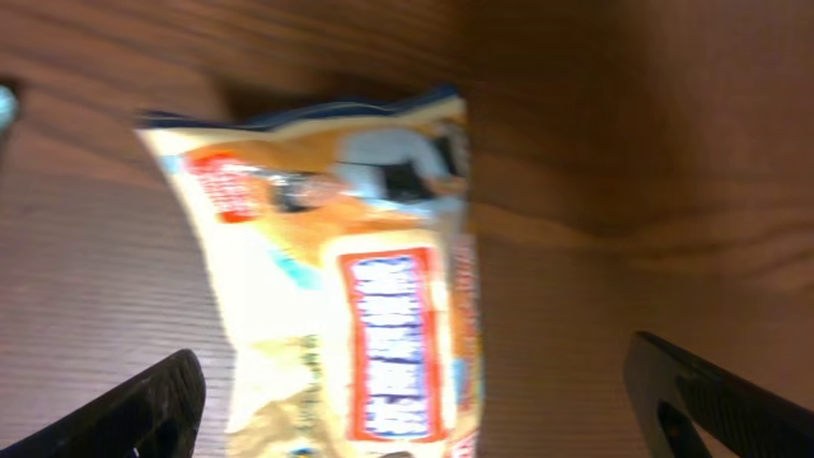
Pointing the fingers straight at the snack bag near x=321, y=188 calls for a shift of 3 cm to the left and 2 cm up.
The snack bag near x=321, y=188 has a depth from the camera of 16 cm.
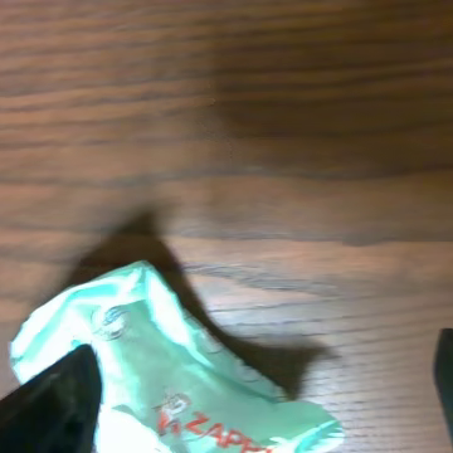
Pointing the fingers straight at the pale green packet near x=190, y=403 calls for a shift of 2 cm to the left and 4 cm down.
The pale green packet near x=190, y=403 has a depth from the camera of 14 cm.
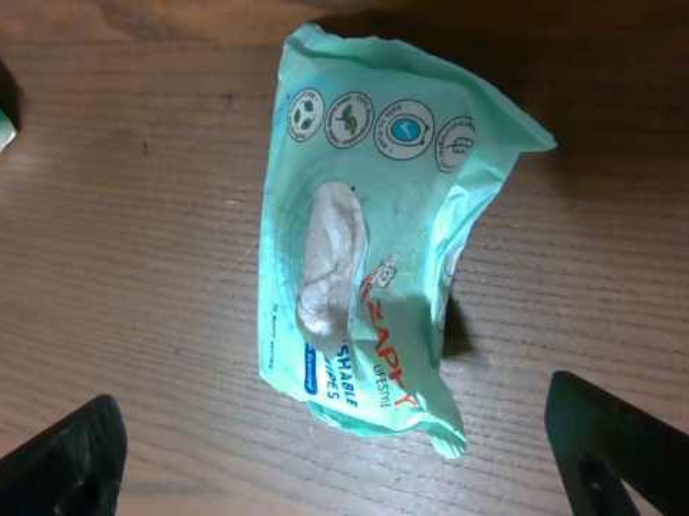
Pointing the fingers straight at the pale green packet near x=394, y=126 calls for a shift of 2 cm to the right and 5 cm up.
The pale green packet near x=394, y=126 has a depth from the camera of 11 cm.
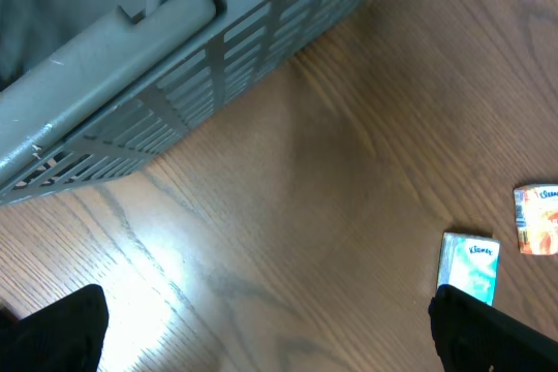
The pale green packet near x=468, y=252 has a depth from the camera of 34 cm.
